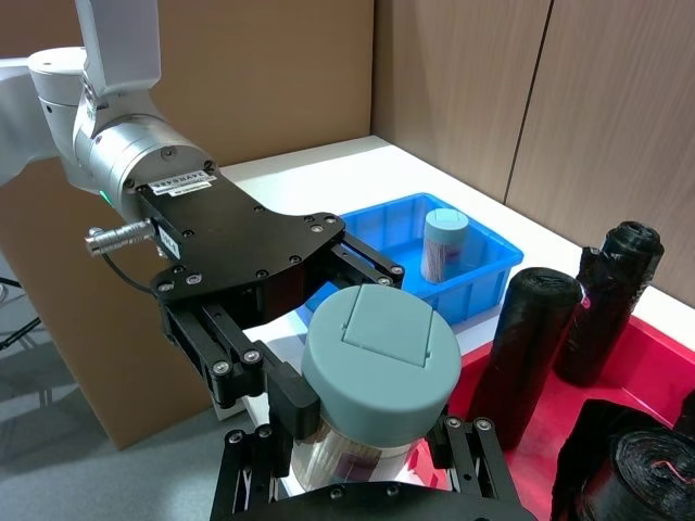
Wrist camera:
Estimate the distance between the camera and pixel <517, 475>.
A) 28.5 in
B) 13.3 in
B

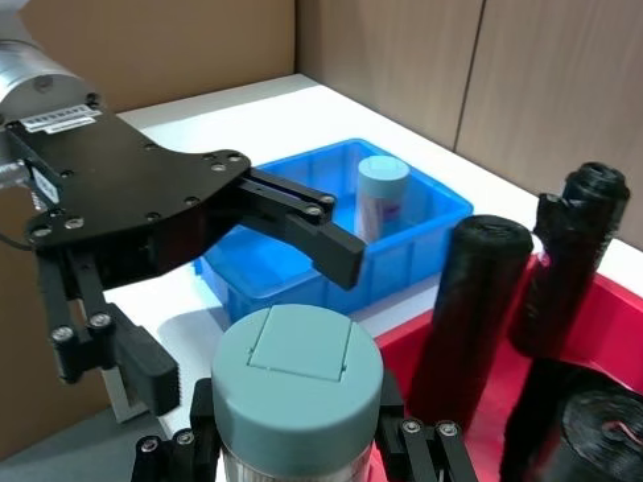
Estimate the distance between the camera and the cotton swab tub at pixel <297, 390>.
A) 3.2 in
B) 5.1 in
B

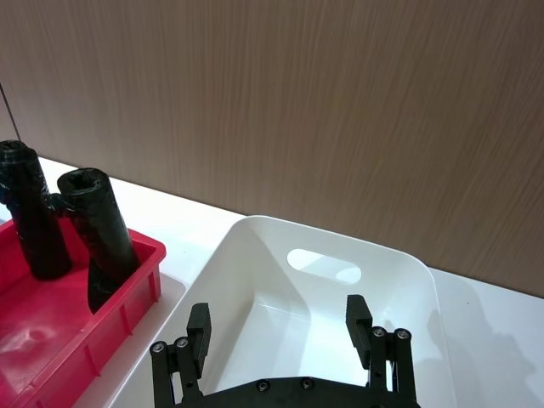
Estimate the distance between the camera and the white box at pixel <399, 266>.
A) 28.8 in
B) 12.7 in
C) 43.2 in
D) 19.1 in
B

